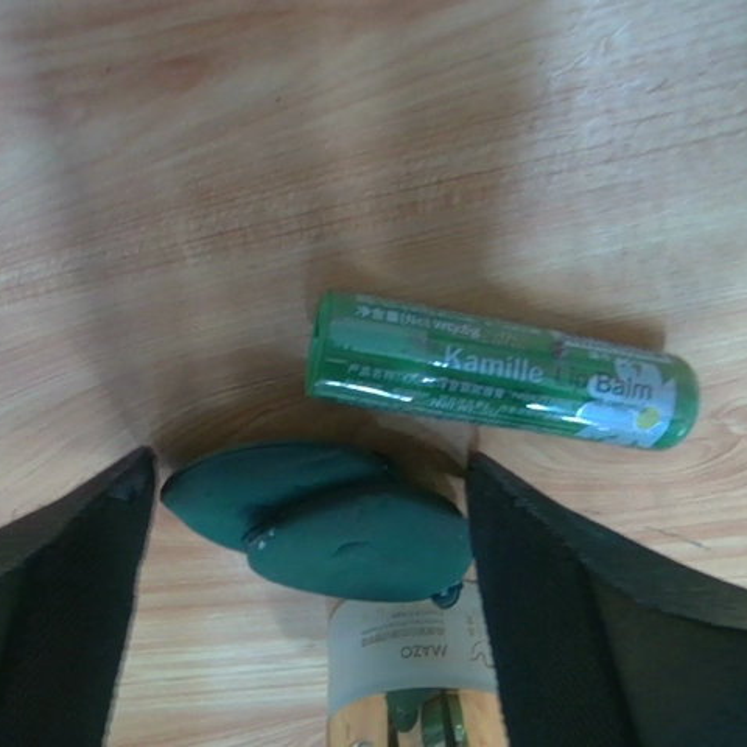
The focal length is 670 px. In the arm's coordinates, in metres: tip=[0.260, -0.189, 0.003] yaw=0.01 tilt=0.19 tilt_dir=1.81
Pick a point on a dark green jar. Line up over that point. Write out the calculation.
Dark green jar: at (318, 522)
Going straight down, the gripper lands at: (309, 462)
Offset right in the image ≈ 0.002 m
Offset up in the image ≈ -0.004 m
Image right, in the arm's axes = (cos(yaw), sin(yaw)) = (cos(0.01), sin(0.01)) = (1.000, 0.010)
Image up, in the arm's axes = (-sin(yaw), cos(yaw)) = (-0.010, 1.000)
Move = offset right × image right + offset up × image up = 0.002 × (1.000, 0.010) + (-0.004) × (-0.010, 1.000) = (0.002, -0.004) m
Target = tip + move = (0.260, -0.189) + (0.002, -0.004) = (0.262, -0.193) m
Distance to move = √(0.002² + (-0.004)²) = 0.004 m
Lined up to begin with (within 0.02 m)? 0.004 < 0.02, so yes
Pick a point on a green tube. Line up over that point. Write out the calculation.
Green tube: at (505, 374)
Going straight down, the gripper lands at: (309, 462)
Offset right in the image ≈ 0.032 m
Offset up in the image ≈ 0.040 m
Image right, in the arm's axes = (cos(yaw), sin(yaw)) = (cos(0.01), sin(0.01)) = (1.000, 0.010)
Image up, in the arm's axes = (-sin(yaw), cos(yaw)) = (-0.010, 1.000)
Move = offset right × image right + offset up × image up = 0.032 × (1.000, 0.010) + 0.040 × (-0.010, 1.000) = (0.032, 0.040) m
Target = tip + move = (0.260, -0.189) + (0.032, 0.040) = (0.292, -0.149) m
Distance to move = √(0.032² + 0.040²) = 0.051 m
Lined up to begin with (within 0.02 m)? 0.051 ≥ 0.02, so no
